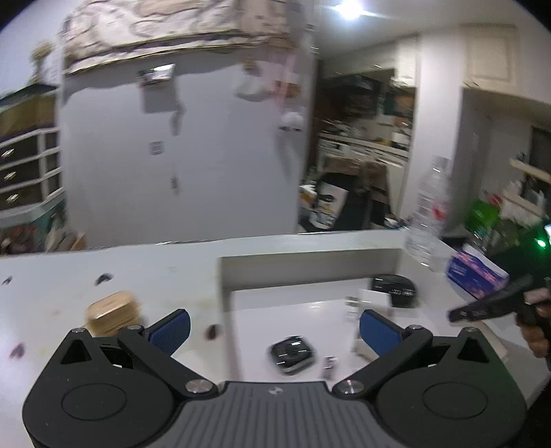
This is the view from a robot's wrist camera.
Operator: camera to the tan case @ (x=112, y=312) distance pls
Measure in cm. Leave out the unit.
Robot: 24.0
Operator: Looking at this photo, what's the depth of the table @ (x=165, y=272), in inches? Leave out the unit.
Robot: 14.8
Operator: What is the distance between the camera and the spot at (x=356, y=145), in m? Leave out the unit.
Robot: 2.279
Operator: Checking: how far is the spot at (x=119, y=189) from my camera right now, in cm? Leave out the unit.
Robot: 92.1
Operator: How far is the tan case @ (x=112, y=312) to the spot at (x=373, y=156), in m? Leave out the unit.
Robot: 2.306
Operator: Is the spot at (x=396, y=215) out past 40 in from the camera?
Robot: yep
